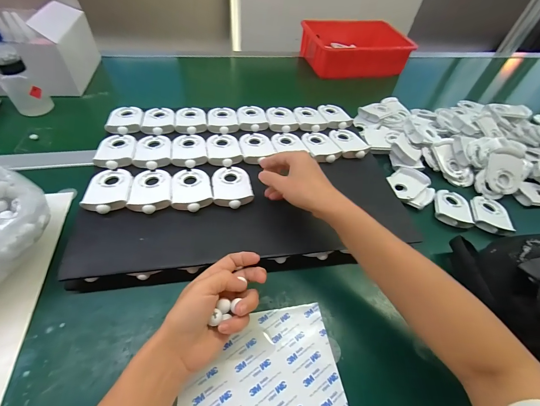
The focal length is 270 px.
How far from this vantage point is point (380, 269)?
299 mm

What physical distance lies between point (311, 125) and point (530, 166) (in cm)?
46.7

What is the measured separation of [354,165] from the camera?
49.6 centimetres

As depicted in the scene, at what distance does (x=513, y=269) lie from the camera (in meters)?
0.340

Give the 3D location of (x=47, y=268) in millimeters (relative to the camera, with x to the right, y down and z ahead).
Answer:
(-292, 85, 355)

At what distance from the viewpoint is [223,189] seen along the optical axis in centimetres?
41.5

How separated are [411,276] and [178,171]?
35.6 cm

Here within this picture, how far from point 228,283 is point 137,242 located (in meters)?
0.154

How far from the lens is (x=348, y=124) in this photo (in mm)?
566

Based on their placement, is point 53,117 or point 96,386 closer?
point 96,386

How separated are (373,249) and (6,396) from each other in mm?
401

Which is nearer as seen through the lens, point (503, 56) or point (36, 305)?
point (36, 305)

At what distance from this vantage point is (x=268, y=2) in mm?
1164

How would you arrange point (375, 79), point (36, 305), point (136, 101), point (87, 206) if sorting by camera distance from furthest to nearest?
point (136, 101) > point (375, 79) > point (87, 206) > point (36, 305)

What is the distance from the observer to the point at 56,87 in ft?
1.901

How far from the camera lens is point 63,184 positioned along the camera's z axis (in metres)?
0.602

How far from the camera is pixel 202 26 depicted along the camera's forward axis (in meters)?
1.759

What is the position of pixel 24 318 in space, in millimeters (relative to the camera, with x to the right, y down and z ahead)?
(-286, 133, 314)

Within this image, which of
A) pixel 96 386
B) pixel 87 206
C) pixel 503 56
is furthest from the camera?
pixel 503 56

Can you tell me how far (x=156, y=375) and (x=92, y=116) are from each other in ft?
2.070

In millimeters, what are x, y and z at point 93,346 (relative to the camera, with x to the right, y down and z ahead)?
(-197, 159, 301)

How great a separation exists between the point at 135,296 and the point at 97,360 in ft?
0.240

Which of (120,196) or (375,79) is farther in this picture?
(375,79)
